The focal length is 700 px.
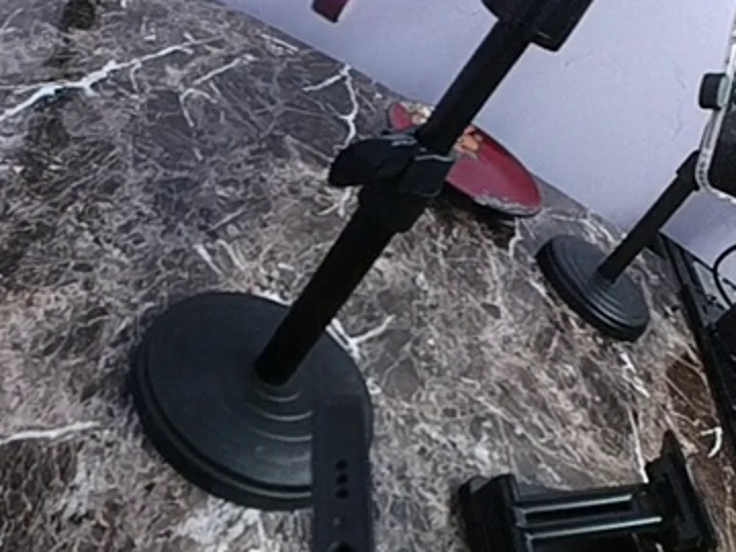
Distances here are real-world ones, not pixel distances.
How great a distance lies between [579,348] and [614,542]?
179 mm

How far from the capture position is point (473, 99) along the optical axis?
21.0 centimetres

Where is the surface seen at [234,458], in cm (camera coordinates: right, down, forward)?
(-5.2, 7.0, 26.1)

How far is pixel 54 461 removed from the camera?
237mm

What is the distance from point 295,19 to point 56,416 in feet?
1.934

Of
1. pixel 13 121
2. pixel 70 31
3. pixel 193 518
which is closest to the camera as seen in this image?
pixel 193 518

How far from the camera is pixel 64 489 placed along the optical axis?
231 mm

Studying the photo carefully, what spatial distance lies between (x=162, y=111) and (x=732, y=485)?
19.62 inches

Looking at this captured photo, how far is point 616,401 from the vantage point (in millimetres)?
469

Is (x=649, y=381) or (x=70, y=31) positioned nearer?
(x=70, y=31)

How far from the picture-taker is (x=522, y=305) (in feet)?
1.634

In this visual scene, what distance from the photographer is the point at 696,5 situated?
663 millimetres

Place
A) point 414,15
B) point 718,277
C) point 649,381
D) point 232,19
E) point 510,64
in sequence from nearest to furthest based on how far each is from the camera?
point 510,64, point 649,381, point 232,19, point 414,15, point 718,277

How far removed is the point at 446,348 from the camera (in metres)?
0.413

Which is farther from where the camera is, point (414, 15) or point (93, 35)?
point (414, 15)

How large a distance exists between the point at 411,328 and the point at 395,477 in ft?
0.372

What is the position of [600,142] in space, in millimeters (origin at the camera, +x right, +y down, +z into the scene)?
(264, -155, 763)

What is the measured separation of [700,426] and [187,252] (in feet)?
1.353

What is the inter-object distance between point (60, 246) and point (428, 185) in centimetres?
19.3

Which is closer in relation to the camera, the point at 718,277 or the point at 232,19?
the point at 232,19

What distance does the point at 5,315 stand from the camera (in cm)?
27.3

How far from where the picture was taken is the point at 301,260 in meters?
0.407

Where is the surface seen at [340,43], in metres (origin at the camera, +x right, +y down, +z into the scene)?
(-0.028, -0.255, 0.743)
